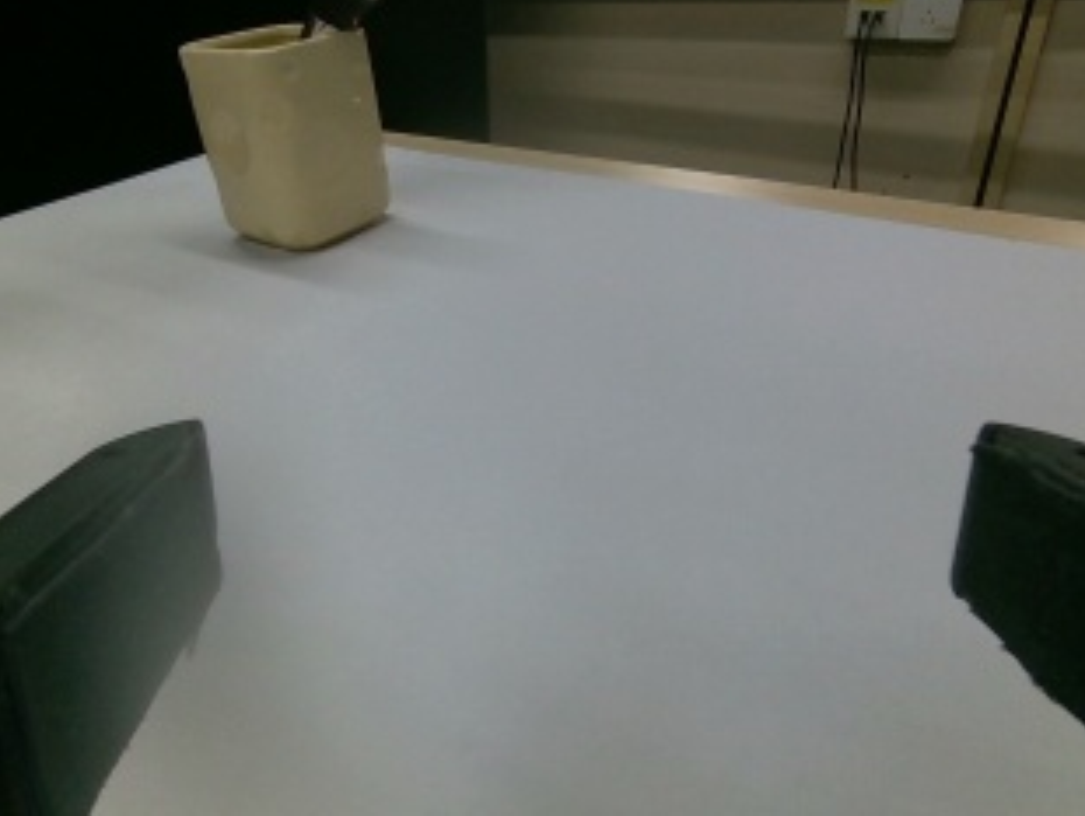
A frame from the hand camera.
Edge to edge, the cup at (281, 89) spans 9.6 centimetres.
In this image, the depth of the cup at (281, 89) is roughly 38.3 centimetres.
